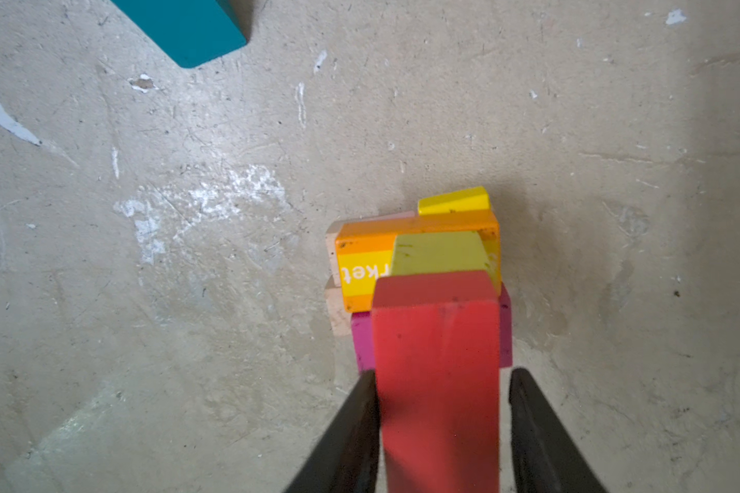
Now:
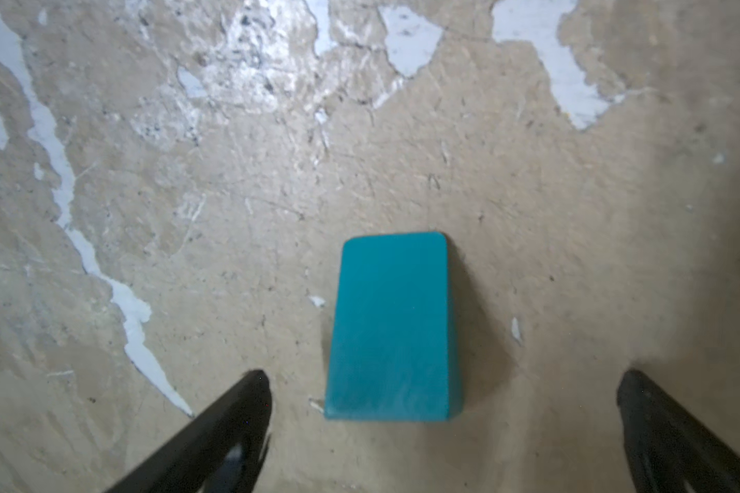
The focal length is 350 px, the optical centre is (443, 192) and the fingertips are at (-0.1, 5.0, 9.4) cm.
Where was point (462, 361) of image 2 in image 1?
out of view
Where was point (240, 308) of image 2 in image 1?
[43, 5]
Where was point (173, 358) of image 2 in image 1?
[4, 84]
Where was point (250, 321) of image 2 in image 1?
[55, 16]
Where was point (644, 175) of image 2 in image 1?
out of view
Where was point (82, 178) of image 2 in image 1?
out of view
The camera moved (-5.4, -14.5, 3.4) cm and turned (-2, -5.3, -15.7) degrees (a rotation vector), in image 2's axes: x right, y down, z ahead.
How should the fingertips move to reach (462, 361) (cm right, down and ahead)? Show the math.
Same point in image 1: out of view, so can't triangulate
Depth ≈ 10.7 cm
Right of the camera ≈ 0.6 cm
Down from the camera ≈ 4.9 cm
Offset = (right, down, depth) - fingertips = (0.6, 4.9, 10.7) - (-0.1, 5.0, 9.4) = (0.7, -0.1, 1.3) cm
Would the fingertips close on that exact spot? maybe
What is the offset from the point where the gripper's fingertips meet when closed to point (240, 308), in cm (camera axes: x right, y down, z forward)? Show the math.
Same point in image 1: (43, 5)
Lens distortion: small
Corrected for the turn = (43, 5) rotated by (2, 5.3, 15.7) degrees = (163, -85)
Disparity in y = -85 - 308 = -393 px
Pixels from centre = -85 - 192 = -277 px
Depth = (focal length · move down - pixels from centre · move ahead) / disparity = (350 · (-14.5) - (-277) · 3.4) / (-393) = (-5075 - (-941.8)) / (-393) = -4133.2 / (-393) = 10.5 cm
Right of the camera ≈ -6.1 cm
Down from the camera ≈ 3.3 cm
Offset = (right, down, depth) - fingertips = (-6.1, 3.3, 10.5) - (-0.1, 5.0, 9.4) = (-6.0, -1.7, 1.1) cm
Would the fingertips close on that exact spot? no
